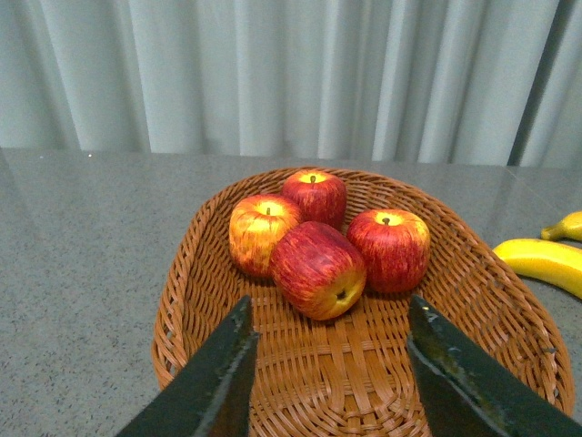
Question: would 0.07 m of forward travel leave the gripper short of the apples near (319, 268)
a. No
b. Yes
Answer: b.

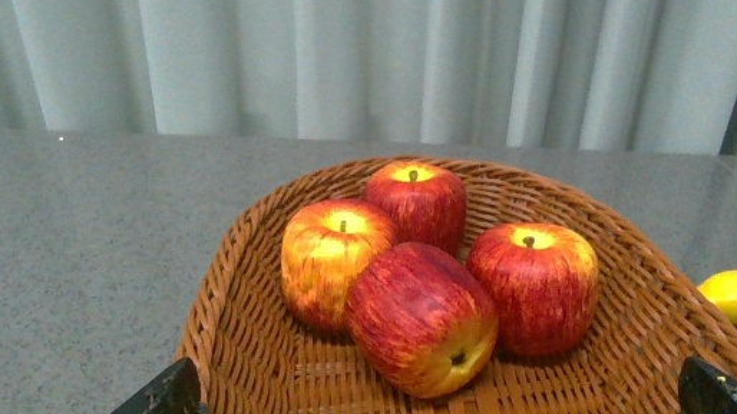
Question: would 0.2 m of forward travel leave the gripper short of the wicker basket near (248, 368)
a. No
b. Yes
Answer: a.

